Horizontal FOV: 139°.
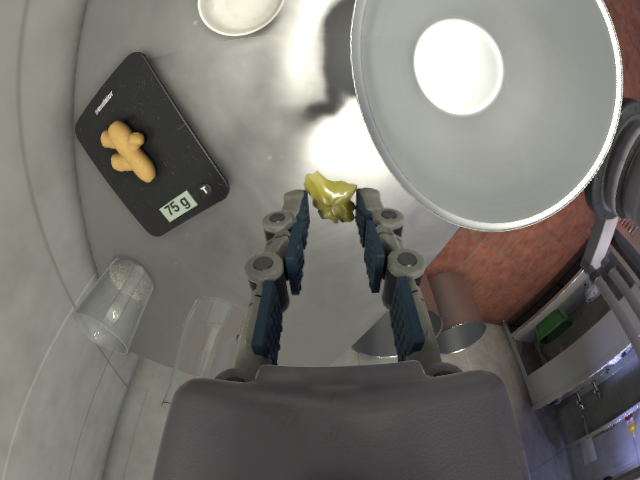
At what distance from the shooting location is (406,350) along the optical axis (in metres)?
0.076

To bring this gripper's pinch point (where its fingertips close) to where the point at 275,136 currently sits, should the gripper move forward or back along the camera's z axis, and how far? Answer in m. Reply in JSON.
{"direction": "forward", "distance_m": 0.135}

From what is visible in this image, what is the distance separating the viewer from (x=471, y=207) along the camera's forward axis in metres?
0.205

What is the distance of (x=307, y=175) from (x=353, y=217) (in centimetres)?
3.7

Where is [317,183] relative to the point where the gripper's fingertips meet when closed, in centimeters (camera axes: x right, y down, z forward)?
(-0.8, -2.1, 0.1)

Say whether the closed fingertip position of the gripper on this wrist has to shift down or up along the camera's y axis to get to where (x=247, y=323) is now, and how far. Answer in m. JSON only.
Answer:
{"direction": "down", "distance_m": 0.037}

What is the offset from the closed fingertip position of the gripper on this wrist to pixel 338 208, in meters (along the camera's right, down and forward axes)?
(0.003, -0.008, 0.008)

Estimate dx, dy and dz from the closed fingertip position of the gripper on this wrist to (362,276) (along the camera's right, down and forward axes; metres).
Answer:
(0.060, 0.067, 0.268)

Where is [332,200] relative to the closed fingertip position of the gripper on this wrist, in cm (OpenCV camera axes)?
(0.0, -1.2, 0.4)

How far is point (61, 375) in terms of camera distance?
302mm

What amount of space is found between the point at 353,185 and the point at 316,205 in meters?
0.023

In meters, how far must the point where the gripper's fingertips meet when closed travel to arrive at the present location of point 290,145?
0.176

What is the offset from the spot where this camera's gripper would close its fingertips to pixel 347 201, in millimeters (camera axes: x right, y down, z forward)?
(9, -12, 7)

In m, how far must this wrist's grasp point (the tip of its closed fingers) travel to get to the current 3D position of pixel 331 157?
0.172

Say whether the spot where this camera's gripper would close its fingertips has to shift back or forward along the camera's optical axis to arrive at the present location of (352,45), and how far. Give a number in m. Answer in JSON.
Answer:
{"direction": "back", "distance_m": 0.020}

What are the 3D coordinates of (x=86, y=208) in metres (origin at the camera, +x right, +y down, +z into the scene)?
(-0.410, -0.055, 0.332)

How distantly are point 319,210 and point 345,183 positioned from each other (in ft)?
0.071

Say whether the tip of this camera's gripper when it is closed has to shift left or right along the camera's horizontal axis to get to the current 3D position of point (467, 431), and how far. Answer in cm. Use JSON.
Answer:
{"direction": "right", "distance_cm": 2.1}

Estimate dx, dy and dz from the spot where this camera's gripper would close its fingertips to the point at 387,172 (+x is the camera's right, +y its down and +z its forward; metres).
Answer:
(0.073, -0.071, 0.159)

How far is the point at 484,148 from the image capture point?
9.37 inches
